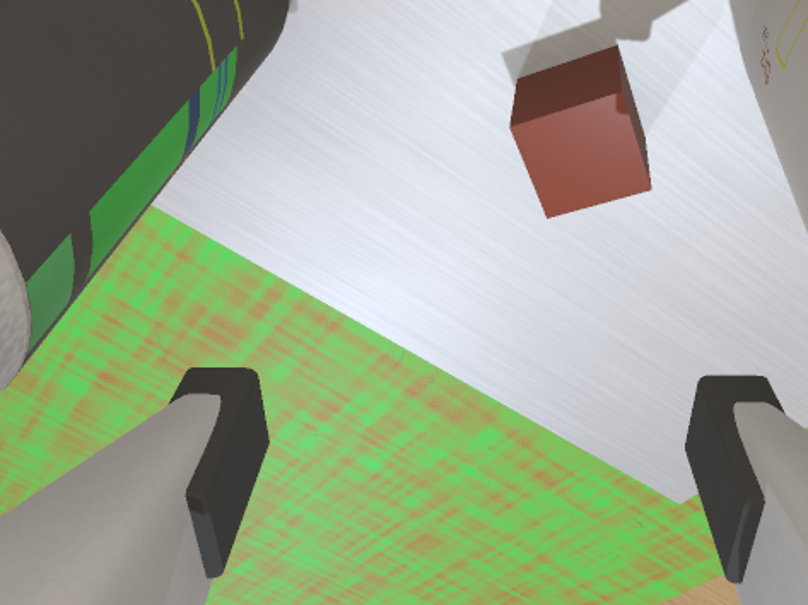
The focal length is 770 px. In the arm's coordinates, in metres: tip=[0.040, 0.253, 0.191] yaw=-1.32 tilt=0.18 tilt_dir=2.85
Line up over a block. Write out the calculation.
Block: at (581, 134)
Where the gripper would land: (521, 104)
Gap right in the image ~ 0.015 m
Gap up in the image ~ 0.006 m, ignoring height (the point only appears below the landing spot because of the viewpoint)
Image right, in the arm's axes = (cos(yaw), sin(yaw)) = (cos(-1.32), sin(-1.32)) = (0.248, -0.969)
Image up, in the arm's axes = (-sin(yaw), cos(yaw)) = (0.969, 0.248)
Move = gap right * image right + gap up * image up = 0.015 * (0.248, -0.969) + 0.006 * (0.969, 0.248) = (0.010, -0.013) m
Goal = tip + move = (0.040, 0.253) + (0.010, -0.013) = (0.050, 0.240) m
Length of the move = sqrt(0.010**2 + (-0.013)**2) = 0.016 m
Lined up to begin with (within 0.02 m)? 0.016 < 0.02, so yes
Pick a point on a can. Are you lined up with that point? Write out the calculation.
Can: at (82, 88)
Where the gripper would land: (521, 104)
Gap right in the image ~ -0.057 m
Gap up in the image ~ 0.043 m
Image right, in the arm's axes = (cos(yaw), sin(yaw)) = (cos(-1.32), sin(-1.32)) = (0.248, -0.969)
Image up, in the arm's axes = (-sin(yaw), cos(yaw)) = (0.969, 0.248)
Move = gap right * image right + gap up * image up = -0.057 * (0.248, -0.969) + 0.043 * (0.969, 0.248) = (0.028, 0.066) m
Goal = tip + move = (0.040, 0.253) + (0.028, 0.066) = (0.068, 0.319) m
Length of the move = sqrt(0.028**2 + 0.066**2) = 0.072 m
Lined up (within 0.02 m)? 0.072 >= 0.02, so no
